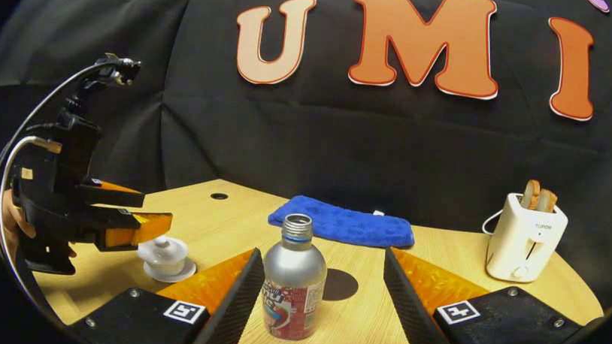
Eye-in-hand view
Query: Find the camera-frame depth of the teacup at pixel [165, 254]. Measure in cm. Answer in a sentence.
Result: The teacup at pixel [165, 254] has a depth from the camera of 29.3 cm.
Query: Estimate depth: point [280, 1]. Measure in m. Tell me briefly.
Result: The distance from the camera to point [280, 1] is 0.580 m.
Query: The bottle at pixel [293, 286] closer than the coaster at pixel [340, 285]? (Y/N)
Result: Y
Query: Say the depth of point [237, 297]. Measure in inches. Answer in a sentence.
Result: In this image, the depth of point [237, 297] is roughly 3.9 in.
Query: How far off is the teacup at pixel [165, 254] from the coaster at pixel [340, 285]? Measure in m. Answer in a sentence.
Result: The actual distance between the coaster at pixel [340, 285] and the teacup at pixel [165, 254] is close to 0.268 m.
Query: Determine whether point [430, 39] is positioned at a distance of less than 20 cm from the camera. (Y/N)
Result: N
